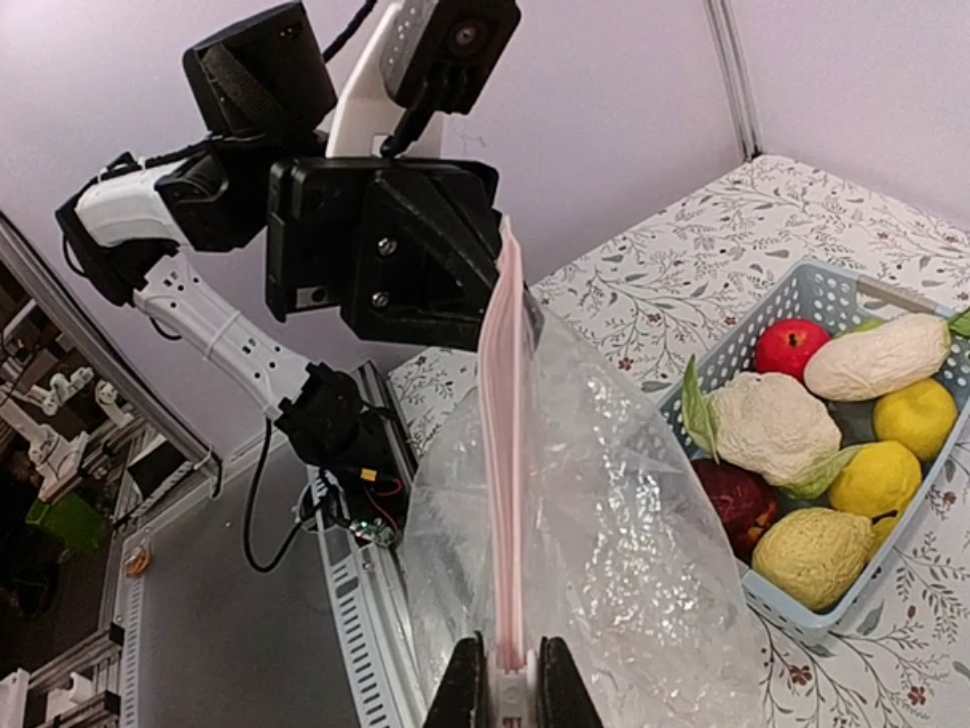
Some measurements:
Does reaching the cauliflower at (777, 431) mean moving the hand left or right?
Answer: right
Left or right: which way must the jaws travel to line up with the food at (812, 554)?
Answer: right
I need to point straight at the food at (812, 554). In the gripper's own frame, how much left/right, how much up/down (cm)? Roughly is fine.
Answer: 19 to the right, then 14 down
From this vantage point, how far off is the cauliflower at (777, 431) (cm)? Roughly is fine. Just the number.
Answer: 34
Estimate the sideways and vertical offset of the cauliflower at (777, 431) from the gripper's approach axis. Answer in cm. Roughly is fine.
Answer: 19 to the right, then 9 down
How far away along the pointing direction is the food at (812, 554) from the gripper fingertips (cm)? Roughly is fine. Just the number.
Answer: 15
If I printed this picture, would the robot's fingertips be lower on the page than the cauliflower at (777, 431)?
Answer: yes
